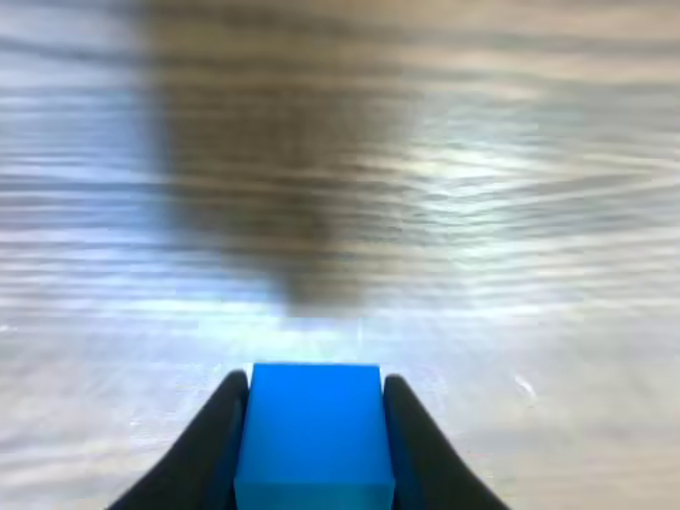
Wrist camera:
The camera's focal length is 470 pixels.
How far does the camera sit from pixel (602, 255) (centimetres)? Roughly 12 centimetres
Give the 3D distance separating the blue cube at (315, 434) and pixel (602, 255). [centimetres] Roughly 9 centimetres
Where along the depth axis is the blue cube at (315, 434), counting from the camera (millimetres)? Roughly 77 millimetres
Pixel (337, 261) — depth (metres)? Roughly 0.12 metres
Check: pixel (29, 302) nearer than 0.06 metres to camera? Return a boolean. False
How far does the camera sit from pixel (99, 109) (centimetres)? Roughly 10 centimetres
